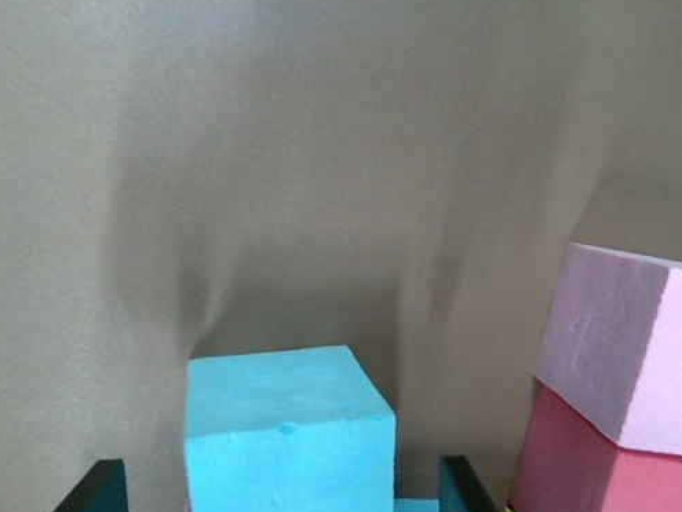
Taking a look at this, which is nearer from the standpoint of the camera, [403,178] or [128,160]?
[128,160]

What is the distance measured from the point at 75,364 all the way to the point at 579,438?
18.7 cm

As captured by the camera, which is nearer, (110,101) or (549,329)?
(110,101)

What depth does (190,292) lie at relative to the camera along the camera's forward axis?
0.19 meters

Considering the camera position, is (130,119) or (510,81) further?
(510,81)

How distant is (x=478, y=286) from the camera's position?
21.7 centimetres

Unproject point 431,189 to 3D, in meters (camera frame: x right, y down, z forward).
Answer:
(0.034, -0.025, 0.204)

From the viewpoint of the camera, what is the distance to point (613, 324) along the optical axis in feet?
0.60

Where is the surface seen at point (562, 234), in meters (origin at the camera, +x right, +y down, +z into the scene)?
(0.090, -0.009, 0.221)

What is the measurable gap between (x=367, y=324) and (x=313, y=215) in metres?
0.05

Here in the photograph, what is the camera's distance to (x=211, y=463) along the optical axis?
140mm

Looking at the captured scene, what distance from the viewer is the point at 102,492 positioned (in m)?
0.13

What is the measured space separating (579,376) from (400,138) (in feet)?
0.36

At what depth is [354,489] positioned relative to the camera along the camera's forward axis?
151 mm

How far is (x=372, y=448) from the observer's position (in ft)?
0.49

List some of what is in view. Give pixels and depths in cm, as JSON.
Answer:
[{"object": "light blue block", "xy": [290, 468], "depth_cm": 14.5}]

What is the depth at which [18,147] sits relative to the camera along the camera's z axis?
0.17 meters

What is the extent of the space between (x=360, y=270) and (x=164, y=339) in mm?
77
